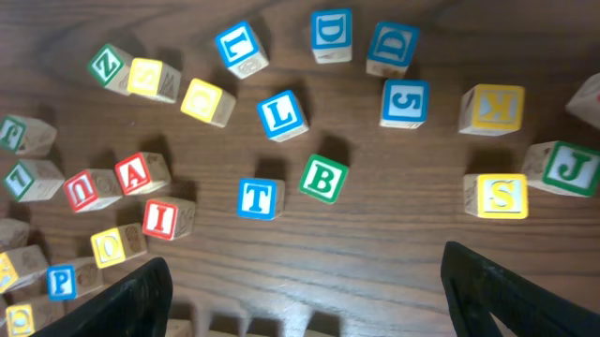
(1) If x-coordinates increased from the right edge toward the left edge, would the green cube at x=325, y=172 have a higher x-coordinate than the yellow-topped end cube at x=107, y=242?
Solution: no
(2) After a quarter turn counterclockwise, is the yellow cube at x=492, y=102 below or above the yellow-topped end cube at x=107, y=242?
Solution: above
(3) Turning the picture 90 degrees clockwise into portrait, which half would hold the green-topped cube at x=561, y=167, the top or bottom?
Solution: bottom
(4) With x increasing toward the image's left edge, which of the green cube at x=325, y=172 or the yellow cube at x=492, y=102 has the smaller x?
Solution: the yellow cube
(5) To slide the green-topped cube at x=561, y=167 away from the centre of the photo, which side of it should I push, left or right?
Solution: left
